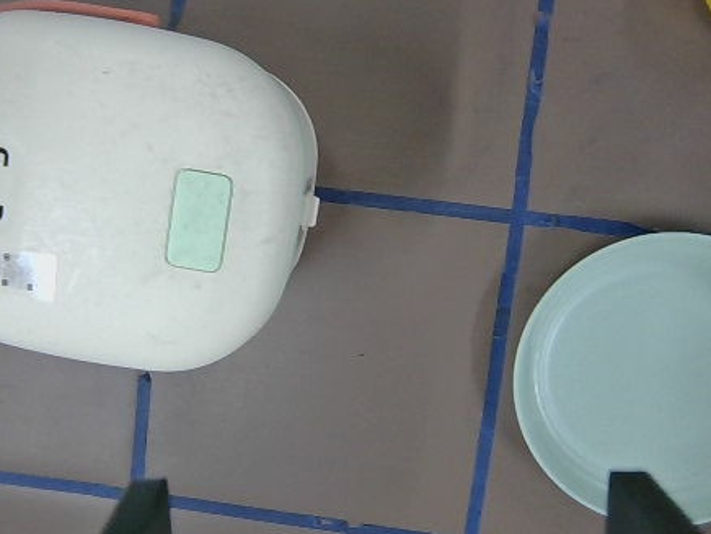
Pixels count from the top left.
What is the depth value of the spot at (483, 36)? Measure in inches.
19 in from the camera.

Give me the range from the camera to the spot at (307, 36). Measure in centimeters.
It's about 50 cm away.

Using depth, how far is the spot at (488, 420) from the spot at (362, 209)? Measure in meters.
The distance is about 0.17 m.

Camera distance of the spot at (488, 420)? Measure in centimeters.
54 cm or so.

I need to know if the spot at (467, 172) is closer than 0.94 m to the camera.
yes

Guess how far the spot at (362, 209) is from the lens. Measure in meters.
It's about 0.52 m away.

